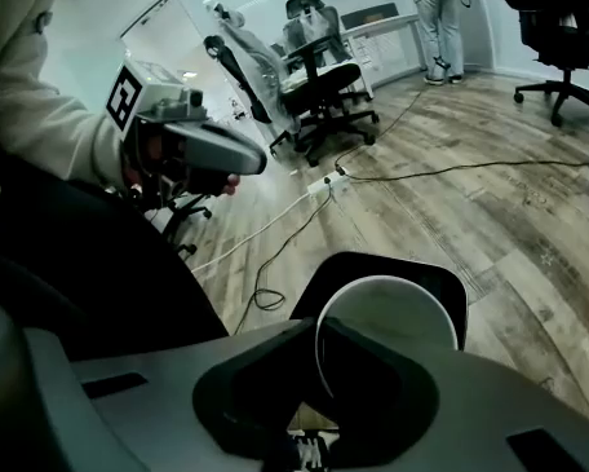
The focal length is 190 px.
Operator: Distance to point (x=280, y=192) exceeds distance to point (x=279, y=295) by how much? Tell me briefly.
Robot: Around 51.0 cm deeper.
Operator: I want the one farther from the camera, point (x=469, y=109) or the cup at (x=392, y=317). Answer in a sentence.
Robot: Point (x=469, y=109) is more distant.
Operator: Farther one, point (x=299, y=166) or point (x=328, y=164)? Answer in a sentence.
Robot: Point (x=299, y=166) is farther.
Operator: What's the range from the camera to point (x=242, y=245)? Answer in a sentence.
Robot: It's roughly 100.7 cm from the lens.
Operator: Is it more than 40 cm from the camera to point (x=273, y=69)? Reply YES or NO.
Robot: YES
